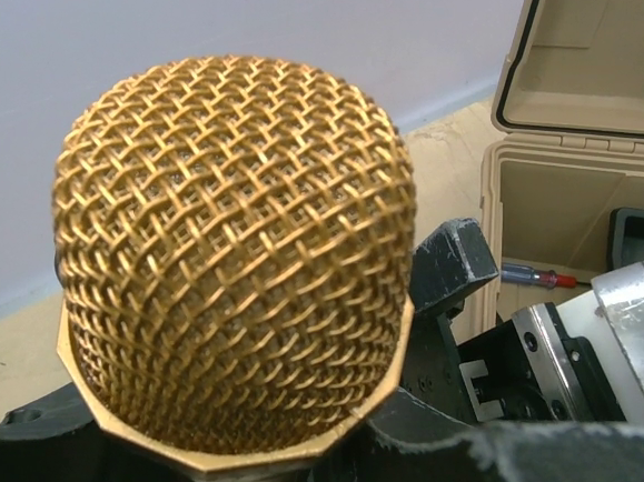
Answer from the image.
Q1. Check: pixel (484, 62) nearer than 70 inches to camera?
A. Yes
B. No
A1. A

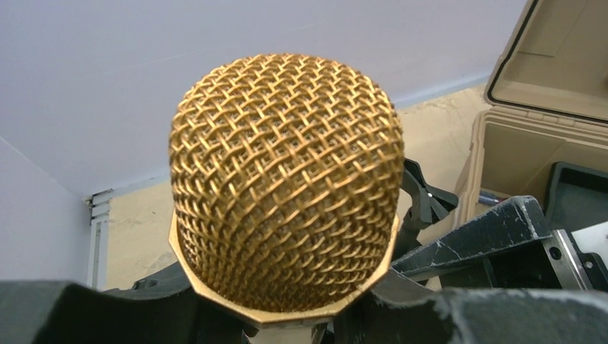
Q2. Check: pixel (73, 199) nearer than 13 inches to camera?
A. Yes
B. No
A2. B

